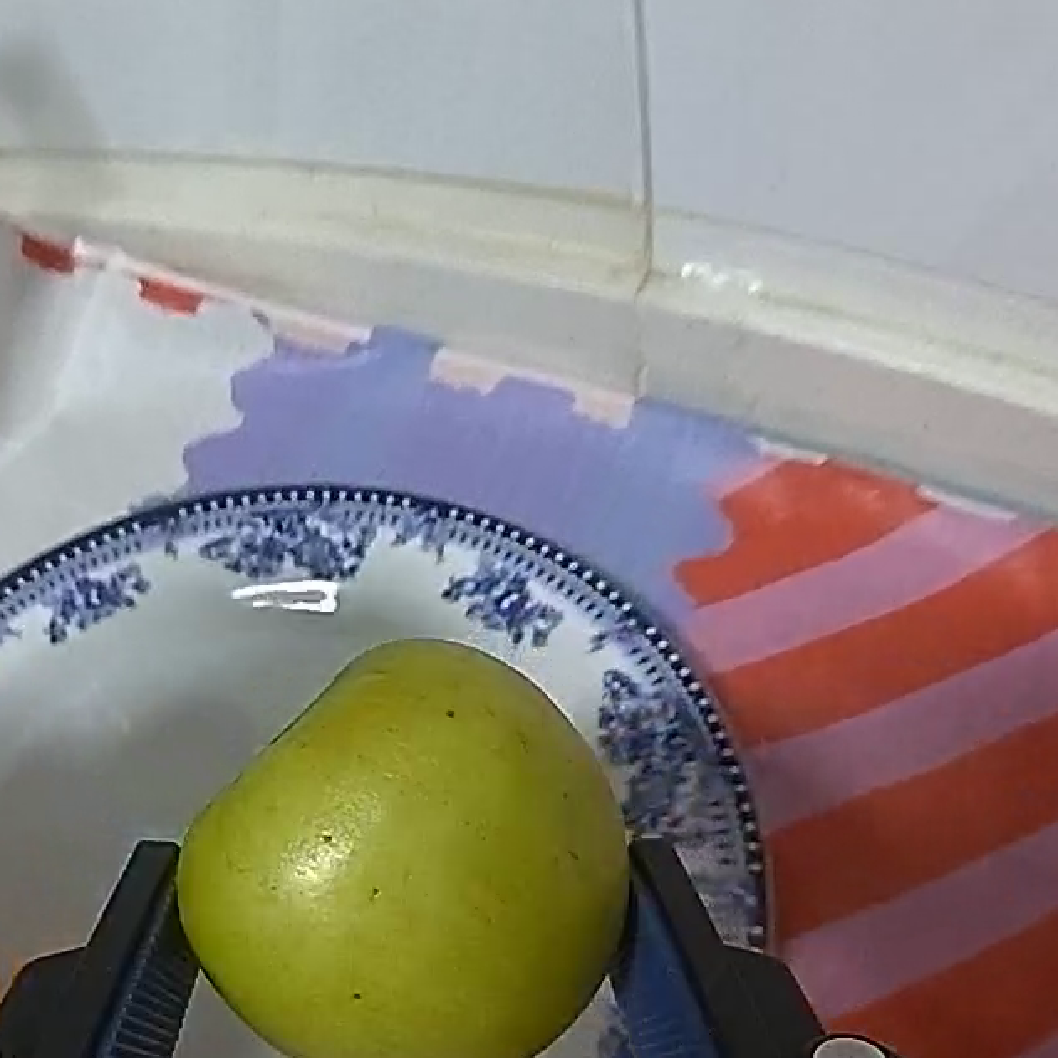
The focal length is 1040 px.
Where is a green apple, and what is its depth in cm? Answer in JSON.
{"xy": [406, 860], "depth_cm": 9.9}
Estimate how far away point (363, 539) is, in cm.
25.7
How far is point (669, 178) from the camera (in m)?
0.240
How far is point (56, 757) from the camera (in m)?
0.235
